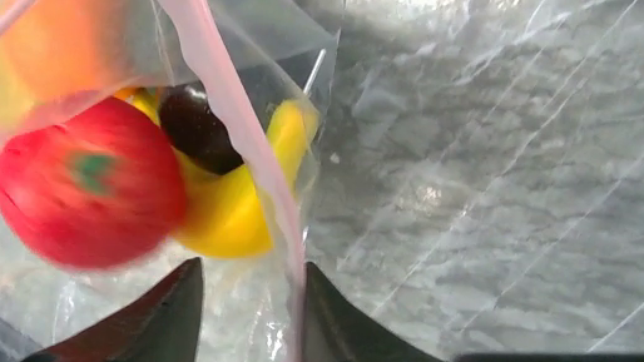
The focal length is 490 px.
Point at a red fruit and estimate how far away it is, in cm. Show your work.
Position in the image: (87, 197)
Edges: (9, 225), (177, 156)
Apparent size = sqrt((177 - 9)^2 + (225 - 156)^2) = 182 px
Real size: about 6.7 cm
Distance from the camera = focal length * real size / apparent size = 490 * 6.7 / 182 = 18.0 cm
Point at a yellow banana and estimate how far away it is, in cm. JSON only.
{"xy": [231, 209], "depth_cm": 18.4}
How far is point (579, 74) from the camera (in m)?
0.182
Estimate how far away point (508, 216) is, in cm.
20.9
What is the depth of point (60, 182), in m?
0.173
